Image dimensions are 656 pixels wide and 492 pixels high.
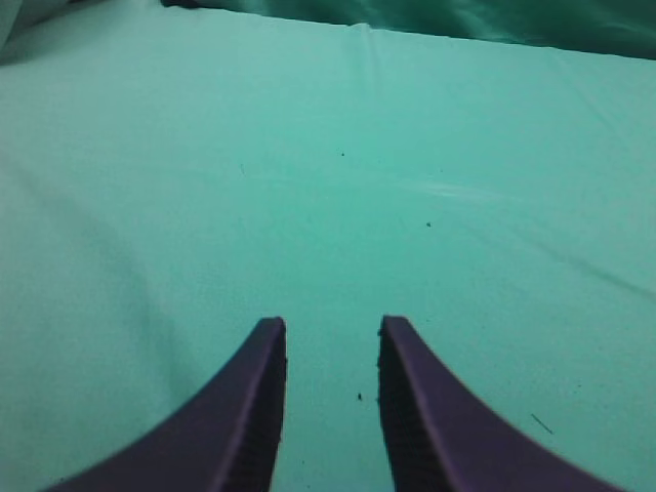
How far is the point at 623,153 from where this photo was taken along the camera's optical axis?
0.456 metres

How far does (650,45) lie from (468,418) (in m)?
0.715

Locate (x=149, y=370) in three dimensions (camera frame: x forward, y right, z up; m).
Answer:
(0.255, -0.090, -0.071)

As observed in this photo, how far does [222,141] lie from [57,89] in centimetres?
16.5

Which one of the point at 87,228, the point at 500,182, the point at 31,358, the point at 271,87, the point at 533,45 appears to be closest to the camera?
the point at 31,358

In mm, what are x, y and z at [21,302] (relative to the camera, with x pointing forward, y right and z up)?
(280, -169, -41)

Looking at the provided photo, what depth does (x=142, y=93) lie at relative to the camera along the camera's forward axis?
1.504 ft

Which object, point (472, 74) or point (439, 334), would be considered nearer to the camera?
point (439, 334)

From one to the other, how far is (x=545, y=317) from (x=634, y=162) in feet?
0.751

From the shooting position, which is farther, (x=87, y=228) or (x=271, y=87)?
(x=271, y=87)

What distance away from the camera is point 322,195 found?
0.373 m

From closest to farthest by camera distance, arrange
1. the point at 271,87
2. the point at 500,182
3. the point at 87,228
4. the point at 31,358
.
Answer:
1. the point at 31,358
2. the point at 87,228
3. the point at 500,182
4. the point at 271,87

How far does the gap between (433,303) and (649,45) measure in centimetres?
54.0

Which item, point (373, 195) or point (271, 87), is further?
point (271, 87)

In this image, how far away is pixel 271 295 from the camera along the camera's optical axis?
0.297 meters

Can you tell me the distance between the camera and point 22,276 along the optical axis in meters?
0.294

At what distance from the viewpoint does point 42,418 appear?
23.2 cm

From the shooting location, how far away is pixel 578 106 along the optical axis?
0.518 m

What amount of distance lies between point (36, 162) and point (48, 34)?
0.705 feet

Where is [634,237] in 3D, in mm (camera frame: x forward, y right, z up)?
(366, 220, -6)

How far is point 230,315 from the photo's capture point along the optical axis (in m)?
0.284

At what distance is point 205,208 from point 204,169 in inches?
1.83

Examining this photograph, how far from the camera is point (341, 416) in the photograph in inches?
9.56
